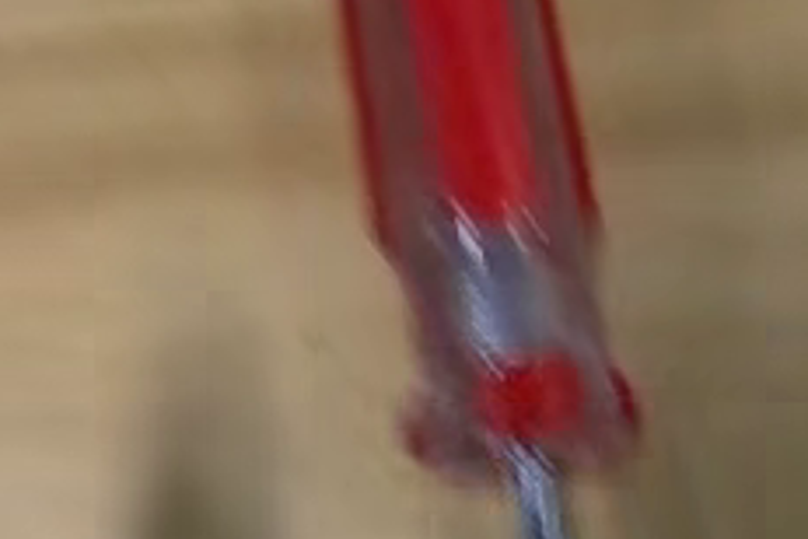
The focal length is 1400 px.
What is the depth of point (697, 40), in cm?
15.5
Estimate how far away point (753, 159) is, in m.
0.149
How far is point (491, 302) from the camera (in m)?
0.136
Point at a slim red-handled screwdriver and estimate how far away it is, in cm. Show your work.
Location: (470, 134)
Endpoints: (417, 452), (633, 410)
Size in pixels = √((633 - 417)² + (452 - 410)²) = 220 px
Physical size ≈ 2.2 cm
Depth = focal length · physical size / size in pixels = 1400 · 2.2 / 220 = 14.0 cm
